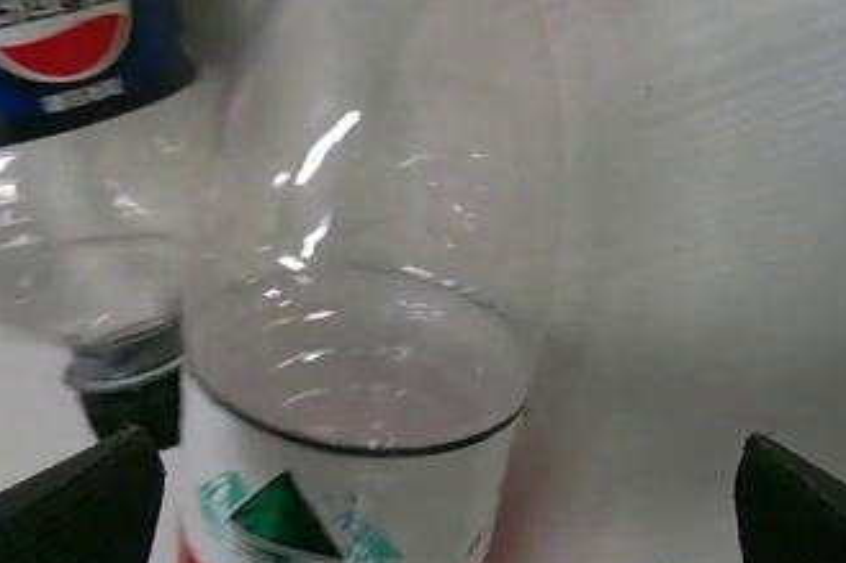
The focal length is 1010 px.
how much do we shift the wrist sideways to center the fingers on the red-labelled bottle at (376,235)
0.5 in left to line up with the red-labelled bottle at (376,235).

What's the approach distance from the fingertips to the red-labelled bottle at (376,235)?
About 1.7 in, forward only.

